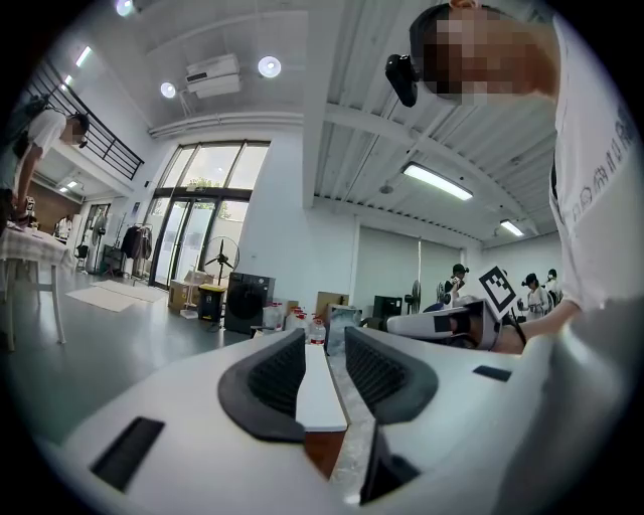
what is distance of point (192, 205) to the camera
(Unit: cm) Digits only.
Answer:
304.2
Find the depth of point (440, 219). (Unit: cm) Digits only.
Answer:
309.2
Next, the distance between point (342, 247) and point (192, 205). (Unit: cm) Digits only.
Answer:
383.5
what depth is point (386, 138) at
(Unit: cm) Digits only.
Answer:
148.5
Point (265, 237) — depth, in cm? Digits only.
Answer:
286.6
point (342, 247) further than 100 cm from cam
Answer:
Yep
